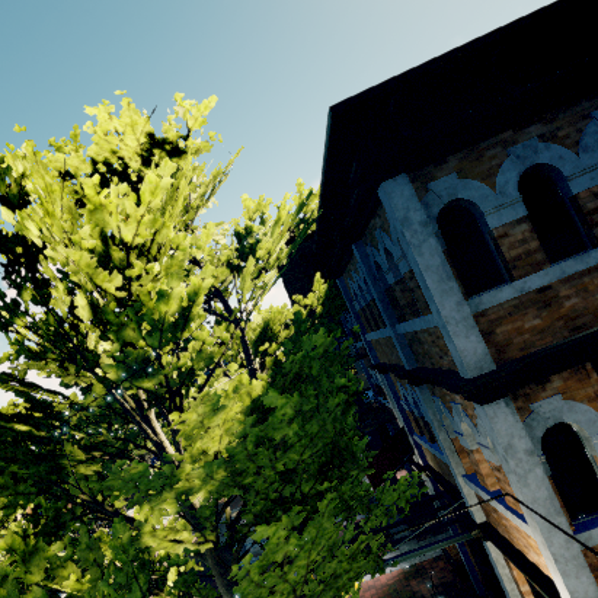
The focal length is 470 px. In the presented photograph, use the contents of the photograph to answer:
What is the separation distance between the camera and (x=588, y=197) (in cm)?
589

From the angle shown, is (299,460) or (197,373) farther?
(197,373)

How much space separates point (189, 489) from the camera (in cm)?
393

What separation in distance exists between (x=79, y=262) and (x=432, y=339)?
4.98m

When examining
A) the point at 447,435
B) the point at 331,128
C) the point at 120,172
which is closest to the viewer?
the point at 331,128

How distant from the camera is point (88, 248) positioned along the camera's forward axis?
415cm

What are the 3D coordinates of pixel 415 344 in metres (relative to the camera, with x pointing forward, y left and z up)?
(8.02, -1.88, -0.78)

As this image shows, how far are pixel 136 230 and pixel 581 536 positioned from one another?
568cm

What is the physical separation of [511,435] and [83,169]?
12.3 metres

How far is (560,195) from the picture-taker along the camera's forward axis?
608cm

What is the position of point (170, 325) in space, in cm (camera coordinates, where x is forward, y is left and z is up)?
(417, 119, -25)

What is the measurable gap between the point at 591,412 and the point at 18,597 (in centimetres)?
593

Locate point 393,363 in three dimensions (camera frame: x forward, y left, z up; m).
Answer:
(10.65, -2.04, -1.46)

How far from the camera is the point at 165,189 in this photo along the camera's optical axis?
3.92 metres

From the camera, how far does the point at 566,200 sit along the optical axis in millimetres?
6037

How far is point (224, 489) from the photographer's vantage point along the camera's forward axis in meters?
4.10

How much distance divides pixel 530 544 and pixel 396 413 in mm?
10142

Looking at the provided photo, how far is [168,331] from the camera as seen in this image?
13.7 ft

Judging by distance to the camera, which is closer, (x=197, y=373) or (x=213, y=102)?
(x=197, y=373)

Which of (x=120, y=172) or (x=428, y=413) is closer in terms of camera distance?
(x=428, y=413)

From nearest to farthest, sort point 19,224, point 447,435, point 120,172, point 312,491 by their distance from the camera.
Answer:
point 19,224, point 312,491, point 447,435, point 120,172

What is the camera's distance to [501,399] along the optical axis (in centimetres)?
546

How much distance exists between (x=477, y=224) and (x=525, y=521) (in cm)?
371
